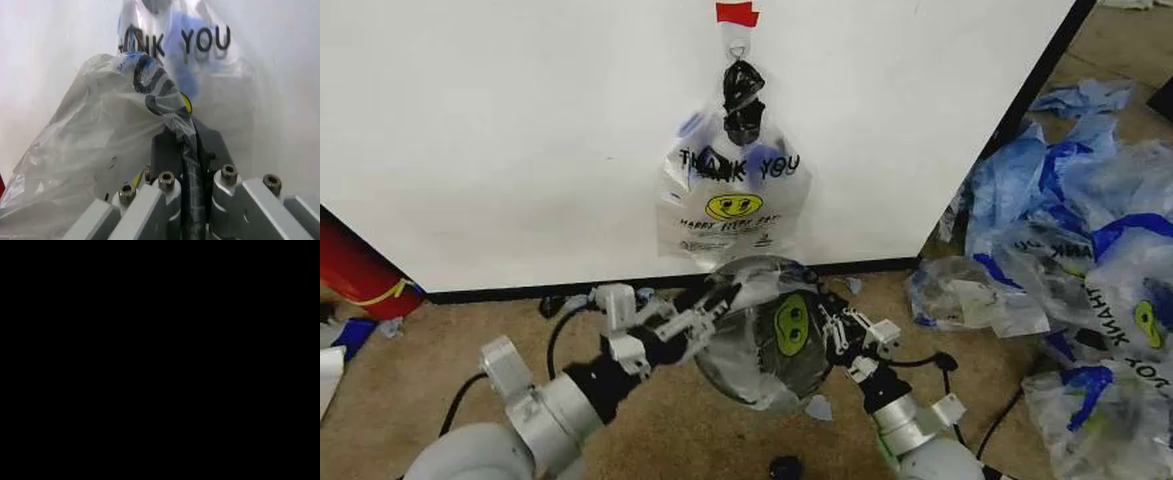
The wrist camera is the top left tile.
<question>depth of the bag located at (89, 155)
In metres, please.</question>
<answer>0.159m</answer>
<question>For the point at (260, 78) and the point at (150, 73), which is farther from the camera?</question>
<answer>the point at (260, 78)</answer>
<question>What depth does the camera see the point at (119, 115) at? In metres, please.</question>
<answer>0.151m</answer>
<question>Does the gap between the lens and the point at (187, 98) exceed 0.7m? Answer yes or no.</question>
<answer>no</answer>
<question>What's the camera's distance to the point at (246, 23)? In metres, please.</question>
<answer>0.327m</answer>
<question>Hey, which is nearer the camera, the point at (0, 181) or the point at (262, 170)?</question>
<answer>the point at (262, 170)</answer>
<question>How far from the bag located at (89, 155) is the point at (119, 115)? In metres, please.</question>
<answer>0.037m</answer>
